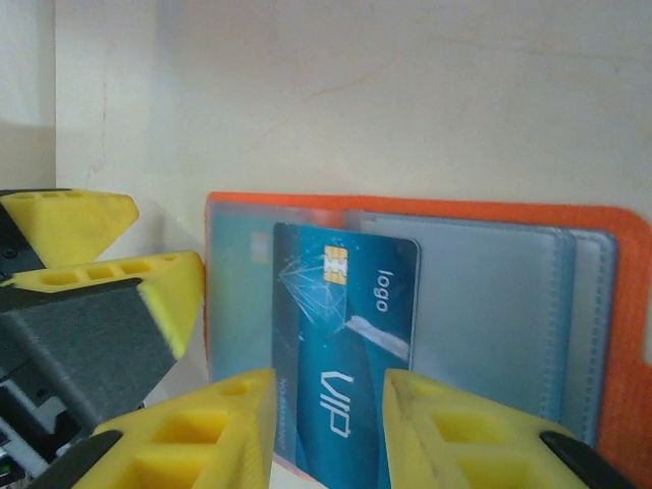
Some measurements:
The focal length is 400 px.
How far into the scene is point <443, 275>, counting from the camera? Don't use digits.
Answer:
four inches
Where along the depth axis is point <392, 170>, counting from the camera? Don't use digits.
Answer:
five inches
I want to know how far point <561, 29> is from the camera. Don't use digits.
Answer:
three inches
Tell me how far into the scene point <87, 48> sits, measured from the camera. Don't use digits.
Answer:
fourteen inches
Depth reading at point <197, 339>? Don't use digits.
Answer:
nine inches
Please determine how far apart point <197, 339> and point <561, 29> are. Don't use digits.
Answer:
eight inches
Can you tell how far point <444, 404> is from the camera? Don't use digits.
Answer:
three inches
